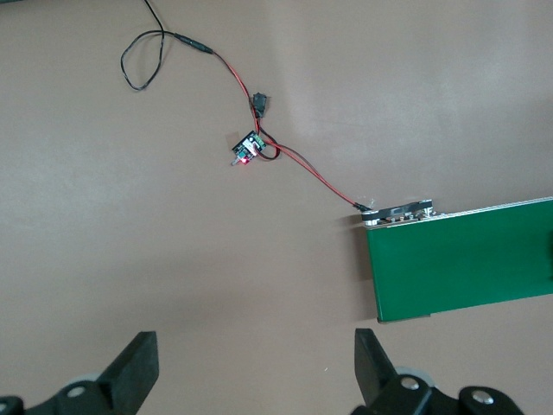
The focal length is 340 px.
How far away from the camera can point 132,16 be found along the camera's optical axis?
1.807 ft

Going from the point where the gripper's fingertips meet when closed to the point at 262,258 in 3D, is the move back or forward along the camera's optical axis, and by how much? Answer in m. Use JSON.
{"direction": "forward", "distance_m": 0.422}

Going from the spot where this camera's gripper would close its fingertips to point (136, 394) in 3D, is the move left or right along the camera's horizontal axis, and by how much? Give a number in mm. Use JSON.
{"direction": "left", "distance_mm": 45}

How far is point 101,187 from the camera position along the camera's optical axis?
57.5cm

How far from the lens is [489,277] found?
0.518 m

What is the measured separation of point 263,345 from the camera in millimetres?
599

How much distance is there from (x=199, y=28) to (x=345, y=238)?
43.1 cm

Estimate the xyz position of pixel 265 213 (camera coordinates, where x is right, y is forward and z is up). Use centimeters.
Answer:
(-2.3, 58.0, -0.3)

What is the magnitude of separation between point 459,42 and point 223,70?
398 millimetres

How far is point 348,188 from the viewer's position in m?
0.577

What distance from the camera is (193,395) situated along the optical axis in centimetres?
60.6

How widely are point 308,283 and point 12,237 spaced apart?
526mm

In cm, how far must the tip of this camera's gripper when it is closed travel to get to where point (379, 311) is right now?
41.3

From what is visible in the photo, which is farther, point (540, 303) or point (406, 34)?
point (540, 303)

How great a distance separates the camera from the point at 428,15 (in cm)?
55.2

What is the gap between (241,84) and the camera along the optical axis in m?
0.561

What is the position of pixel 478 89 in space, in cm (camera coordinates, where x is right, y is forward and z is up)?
(33.8, 56.3, 20.7)

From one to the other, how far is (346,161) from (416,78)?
18.3cm

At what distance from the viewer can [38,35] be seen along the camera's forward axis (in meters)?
0.553

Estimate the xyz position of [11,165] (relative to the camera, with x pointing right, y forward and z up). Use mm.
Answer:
(-461, 571, 79)

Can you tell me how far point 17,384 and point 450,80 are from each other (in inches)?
36.69

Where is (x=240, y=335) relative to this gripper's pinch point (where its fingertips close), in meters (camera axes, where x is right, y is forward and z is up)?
(-0.059, 0.433, -0.161)

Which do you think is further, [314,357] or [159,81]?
[314,357]

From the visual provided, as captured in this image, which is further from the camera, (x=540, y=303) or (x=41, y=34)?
(x=540, y=303)

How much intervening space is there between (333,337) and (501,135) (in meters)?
0.458
